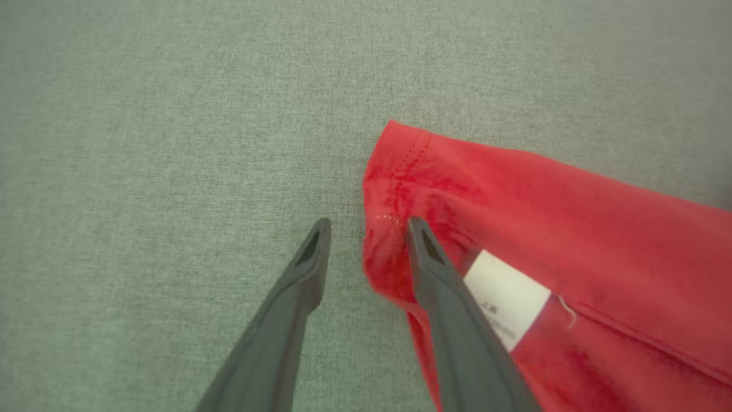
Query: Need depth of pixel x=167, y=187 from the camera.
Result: 125 mm
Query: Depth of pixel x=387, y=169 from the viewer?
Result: 127 mm
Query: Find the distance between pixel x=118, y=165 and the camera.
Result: 130 mm
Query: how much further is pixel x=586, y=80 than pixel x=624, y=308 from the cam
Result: 43 mm
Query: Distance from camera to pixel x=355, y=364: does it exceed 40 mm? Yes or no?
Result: yes
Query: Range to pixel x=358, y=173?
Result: 128 mm
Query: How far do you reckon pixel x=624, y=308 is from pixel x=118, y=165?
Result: 235 mm
